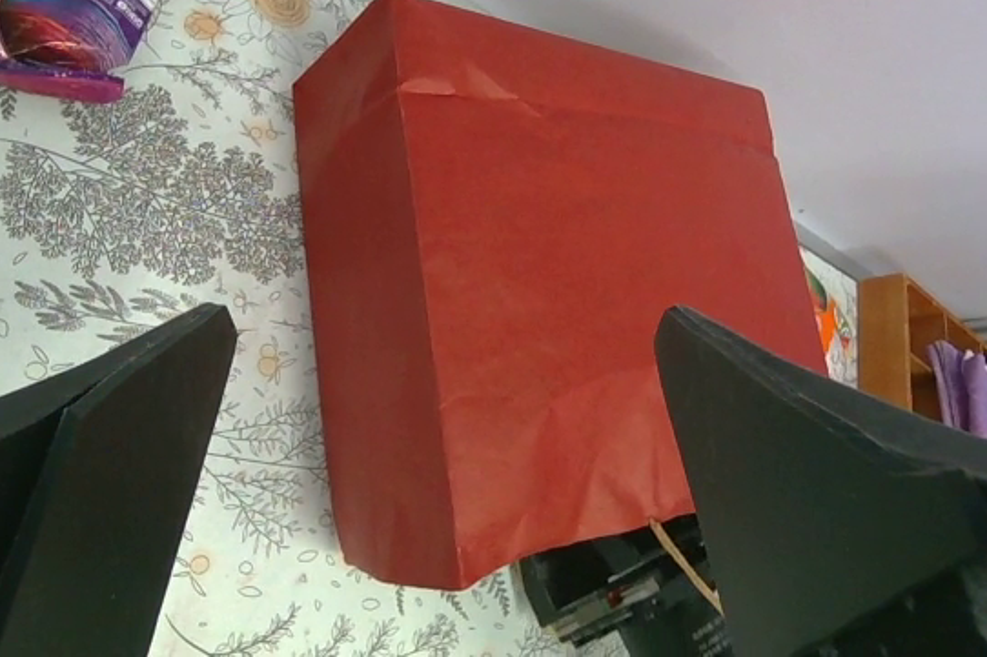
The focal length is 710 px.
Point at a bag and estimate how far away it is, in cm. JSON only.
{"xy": [521, 192], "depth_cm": 33.8}
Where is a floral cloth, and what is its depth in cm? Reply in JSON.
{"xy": [44, 228], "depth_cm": 32.6}
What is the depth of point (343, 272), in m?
0.36
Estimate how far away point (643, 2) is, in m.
0.51
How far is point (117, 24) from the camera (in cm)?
34.2
